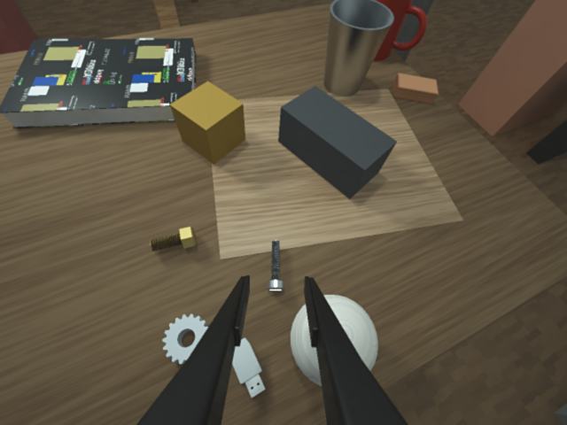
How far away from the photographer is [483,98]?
1.63 meters

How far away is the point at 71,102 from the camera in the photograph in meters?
0.33

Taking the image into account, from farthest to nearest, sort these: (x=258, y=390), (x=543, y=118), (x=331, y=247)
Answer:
(x=543, y=118), (x=331, y=247), (x=258, y=390)

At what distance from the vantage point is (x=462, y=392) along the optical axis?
0.99 meters

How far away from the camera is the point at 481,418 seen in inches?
37.50

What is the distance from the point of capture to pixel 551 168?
1.56 meters

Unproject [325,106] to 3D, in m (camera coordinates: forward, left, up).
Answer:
(0.308, -0.047, 0.118)

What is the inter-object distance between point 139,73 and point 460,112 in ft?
6.43

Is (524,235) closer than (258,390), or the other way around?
(258,390)

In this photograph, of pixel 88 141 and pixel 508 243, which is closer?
pixel 508 243

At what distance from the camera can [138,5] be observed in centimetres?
209.6

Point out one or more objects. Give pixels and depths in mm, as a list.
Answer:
- cup [353,42]: 327 mm
- block [333,140]: 284 mm
- bolt [275,269]: 256 mm
- gear [178,335]: 222 mm
- ball [353,327]: 186 mm
- USB stick [247,367]: 217 mm

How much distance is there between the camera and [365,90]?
1.349ft

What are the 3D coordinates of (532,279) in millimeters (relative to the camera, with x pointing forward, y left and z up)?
(282, -254, -68)

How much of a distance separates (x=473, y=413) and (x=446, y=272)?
3.455 feet

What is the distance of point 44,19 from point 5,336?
2.64 metres

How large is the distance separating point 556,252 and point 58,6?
3009 mm

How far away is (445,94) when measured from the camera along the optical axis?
5.999 feet
